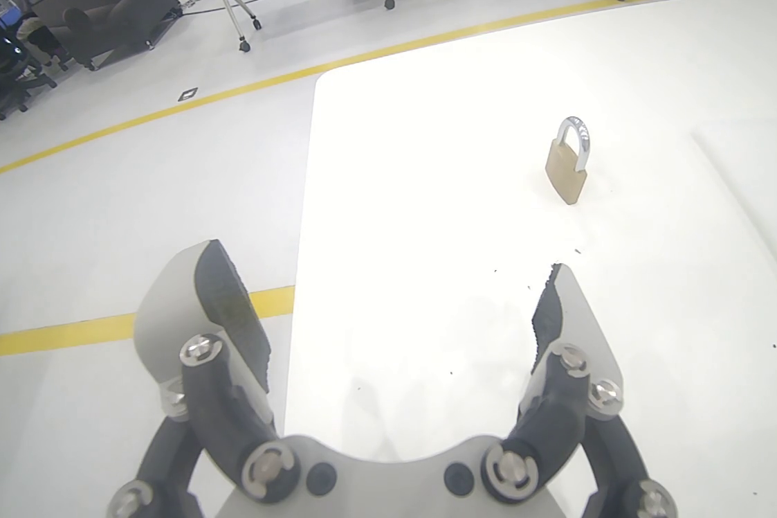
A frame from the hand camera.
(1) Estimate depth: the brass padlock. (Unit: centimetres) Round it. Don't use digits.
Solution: Twenty-six centimetres.
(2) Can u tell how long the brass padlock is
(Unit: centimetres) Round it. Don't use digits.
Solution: Six centimetres.
